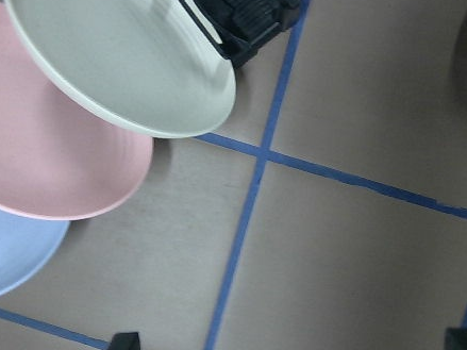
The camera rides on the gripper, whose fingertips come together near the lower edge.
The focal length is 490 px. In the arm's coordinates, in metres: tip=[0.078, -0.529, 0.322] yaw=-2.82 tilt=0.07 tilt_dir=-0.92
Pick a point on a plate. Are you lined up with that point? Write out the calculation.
Plate: pixel (100, 21)
Going straight down, the gripper lands at: (274, 206)
Gap right in the image ~ -0.137 m
Gap up in the image ~ 0.164 m
Image right, in the arm's axes = (cos(yaw), sin(yaw)) = (cos(-2.82), sin(-2.82)) = (-0.949, -0.316)
Image up, in the arm's axes = (-sin(yaw), cos(yaw)) = (0.316, -0.949)
Move = gap right * image right + gap up * image up = -0.137 * (-0.949, -0.316) + 0.164 * (0.316, -0.949) = (0.182, -0.112) m
Target = tip + move = (0.078, -0.529) + (0.182, -0.112) = (0.260, -0.641) m
Length of the move = sqrt(0.182**2 + (-0.112)**2) = 0.214 m
Lined up (within 0.02 m)? 0.214 >= 0.02, so no
